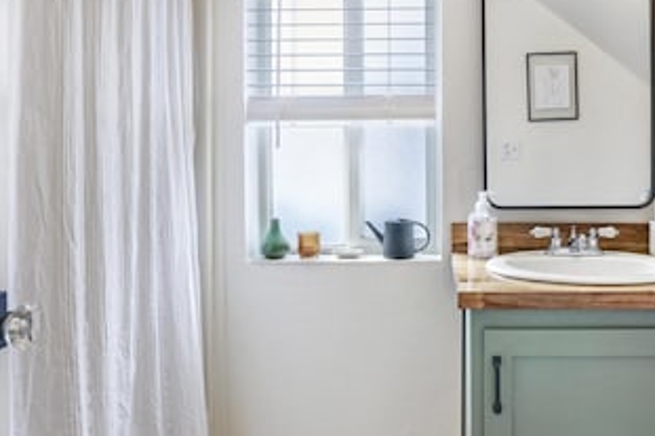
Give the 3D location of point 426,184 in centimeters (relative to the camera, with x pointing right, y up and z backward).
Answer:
(33, 11, -217)

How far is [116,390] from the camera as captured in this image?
1.53 metres

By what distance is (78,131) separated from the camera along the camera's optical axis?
1.35 m

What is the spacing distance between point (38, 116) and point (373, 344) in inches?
47.5

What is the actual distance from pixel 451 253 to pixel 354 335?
39cm

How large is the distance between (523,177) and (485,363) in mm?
720

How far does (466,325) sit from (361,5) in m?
1.11

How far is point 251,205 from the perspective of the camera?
222cm

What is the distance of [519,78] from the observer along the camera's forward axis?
1985 mm

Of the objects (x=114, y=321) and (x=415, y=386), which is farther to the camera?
(x=415, y=386)

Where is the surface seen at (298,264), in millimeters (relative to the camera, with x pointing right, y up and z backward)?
(-79, -140, -2148)

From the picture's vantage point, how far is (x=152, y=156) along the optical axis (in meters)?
1.72

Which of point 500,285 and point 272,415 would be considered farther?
point 272,415

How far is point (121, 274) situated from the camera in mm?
1561

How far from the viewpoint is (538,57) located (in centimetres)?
197

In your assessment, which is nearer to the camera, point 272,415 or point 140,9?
point 140,9

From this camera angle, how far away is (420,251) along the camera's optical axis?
7.09 ft

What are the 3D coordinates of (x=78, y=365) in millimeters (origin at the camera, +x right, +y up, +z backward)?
(-443, -268, -1350)

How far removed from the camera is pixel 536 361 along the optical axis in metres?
1.47

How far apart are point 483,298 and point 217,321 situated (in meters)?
0.98

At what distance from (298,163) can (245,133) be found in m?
0.19
